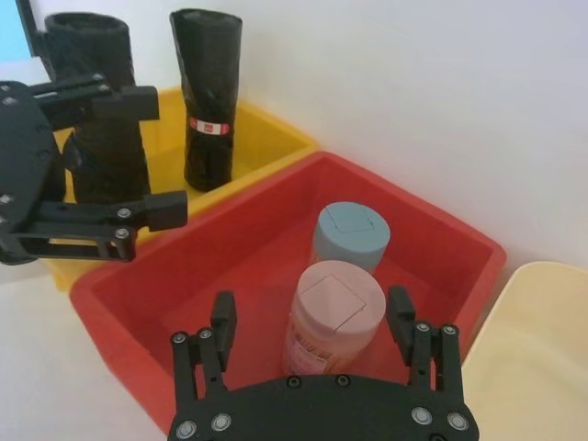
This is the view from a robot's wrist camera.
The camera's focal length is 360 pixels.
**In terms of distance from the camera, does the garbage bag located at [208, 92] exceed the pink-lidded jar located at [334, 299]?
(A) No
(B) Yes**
(B)

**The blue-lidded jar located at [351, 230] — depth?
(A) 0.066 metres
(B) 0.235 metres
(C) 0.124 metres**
(B)

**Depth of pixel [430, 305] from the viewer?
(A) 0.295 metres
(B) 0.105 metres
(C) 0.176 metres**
(A)

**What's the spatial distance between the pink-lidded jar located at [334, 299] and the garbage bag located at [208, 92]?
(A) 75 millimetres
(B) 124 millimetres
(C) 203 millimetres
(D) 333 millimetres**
(C)

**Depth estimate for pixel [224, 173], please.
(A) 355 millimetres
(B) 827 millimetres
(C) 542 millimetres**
(A)

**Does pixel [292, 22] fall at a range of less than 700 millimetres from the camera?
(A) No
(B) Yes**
(B)

